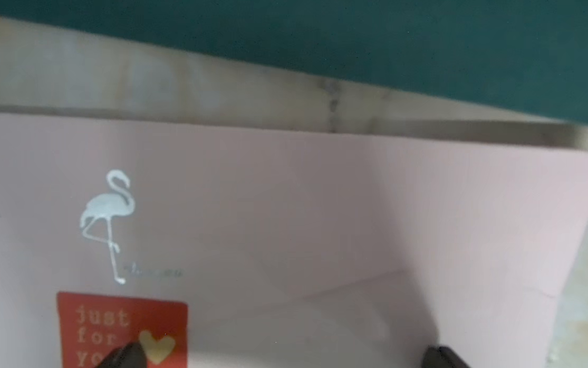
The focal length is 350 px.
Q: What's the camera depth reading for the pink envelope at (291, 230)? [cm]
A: 8.7
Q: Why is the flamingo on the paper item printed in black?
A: It's actually white, not black.
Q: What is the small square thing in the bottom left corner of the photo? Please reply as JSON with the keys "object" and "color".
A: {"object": "sticker or label", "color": "red"}
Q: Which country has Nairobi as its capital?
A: Nairobi is the capital of Kenya.
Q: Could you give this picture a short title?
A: Pink Stationery Beside Dark Green
